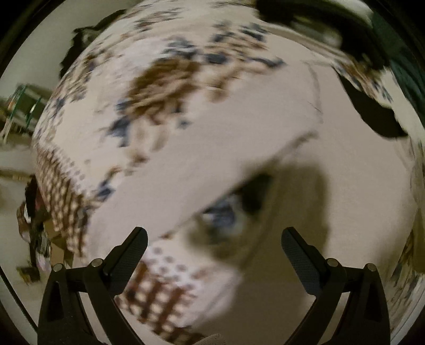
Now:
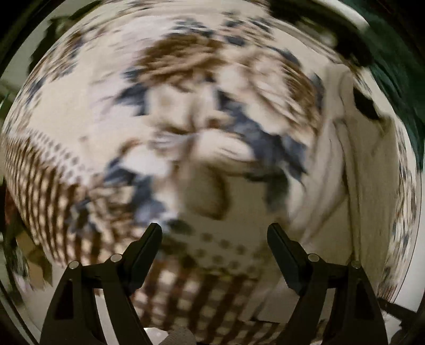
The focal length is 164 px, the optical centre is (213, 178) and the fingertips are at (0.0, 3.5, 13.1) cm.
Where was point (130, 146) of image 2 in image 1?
[115, 172]
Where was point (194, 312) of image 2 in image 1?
[146, 306]
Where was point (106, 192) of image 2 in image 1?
[98, 204]
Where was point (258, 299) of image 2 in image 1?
[198, 312]
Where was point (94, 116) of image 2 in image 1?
[95, 144]
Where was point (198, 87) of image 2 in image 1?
[168, 119]
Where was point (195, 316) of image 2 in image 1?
[147, 309]
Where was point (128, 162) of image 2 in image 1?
[113, 184]
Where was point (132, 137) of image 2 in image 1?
[116, 165]
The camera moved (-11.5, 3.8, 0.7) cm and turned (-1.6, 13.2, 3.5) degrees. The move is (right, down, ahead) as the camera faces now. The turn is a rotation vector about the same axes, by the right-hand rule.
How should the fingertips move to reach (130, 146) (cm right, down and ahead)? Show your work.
Match in image 1: (115, 172)
Lens distortion: too large to triangulate
Depth by eye ≈ 19.8 cm
Right of the camera ≈ -11.2 cm
Down from the camera ≈ -4.3 cm
From the fingertips = (right, down, depth) - fingertips = (-11.2, -4.3, 19.8) - (0.0, 3.5, 13.1) = (-11.2, -7.8, 6.7) cm
Would the fingertips close on that exact spot? no
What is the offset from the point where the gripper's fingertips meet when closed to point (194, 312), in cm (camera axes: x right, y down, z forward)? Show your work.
Match in image 1: (146, 306)
Lens distortion: too large to triangulate
Depth by eye ≈ 16.5 cm
Right of the camera ≈ -2.6 cm
Down from the camera ≈ 18.2 cm
From the fingertips = (right, down, depth) - fingertips = (-2.6, 18.2, 16.5) - (0.0, 3.5, 13.1) = (-2.6, 14.7, 3.4) cm
Would the fingertips close on that exact spot? no
